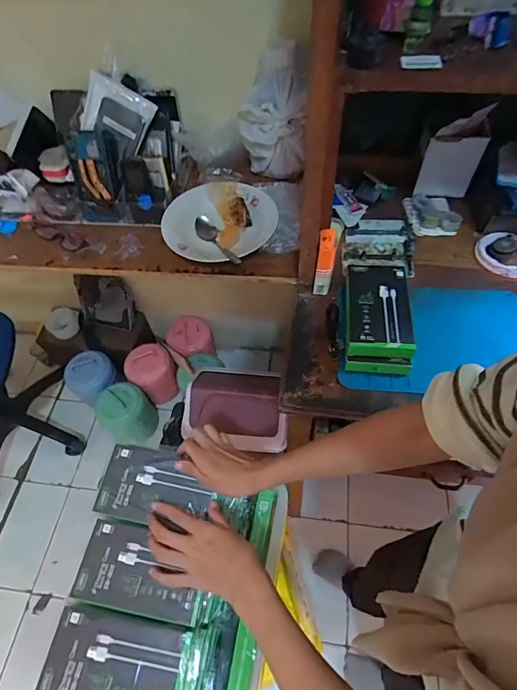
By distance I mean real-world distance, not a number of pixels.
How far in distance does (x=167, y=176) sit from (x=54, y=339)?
83.4 cm

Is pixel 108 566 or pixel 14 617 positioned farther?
pixel 14 617

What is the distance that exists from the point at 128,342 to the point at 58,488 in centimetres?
51.9

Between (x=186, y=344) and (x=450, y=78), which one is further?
(x=186, y=344)

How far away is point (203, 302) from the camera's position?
1.30 meters

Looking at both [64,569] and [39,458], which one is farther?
[39,458]

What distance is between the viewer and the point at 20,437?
127.8cm

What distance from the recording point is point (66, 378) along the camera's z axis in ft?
4.19

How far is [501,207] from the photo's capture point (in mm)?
698

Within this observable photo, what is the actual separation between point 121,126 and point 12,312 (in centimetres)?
102.2

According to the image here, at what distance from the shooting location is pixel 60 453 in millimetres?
1291

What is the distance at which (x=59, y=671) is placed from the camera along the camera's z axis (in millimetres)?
433

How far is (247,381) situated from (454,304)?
543mm

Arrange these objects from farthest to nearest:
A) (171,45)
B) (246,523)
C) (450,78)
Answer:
(171,45)
(246,523)
(450,78)

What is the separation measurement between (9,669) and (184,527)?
1.00m

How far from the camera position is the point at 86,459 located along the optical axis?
1303mm

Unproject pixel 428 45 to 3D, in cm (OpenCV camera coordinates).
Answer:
(21.4, -37.7, 49.9)

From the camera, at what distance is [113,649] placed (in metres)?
0.44

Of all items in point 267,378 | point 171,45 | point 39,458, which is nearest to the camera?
point 171,45

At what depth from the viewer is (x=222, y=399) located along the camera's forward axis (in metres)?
0.98

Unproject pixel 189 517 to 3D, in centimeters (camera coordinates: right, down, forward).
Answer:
(-8.3, 20.8, 47.7)

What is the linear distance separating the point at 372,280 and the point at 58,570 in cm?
121.1

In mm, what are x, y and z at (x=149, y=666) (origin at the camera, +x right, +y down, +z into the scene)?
(-120, 354, 435)
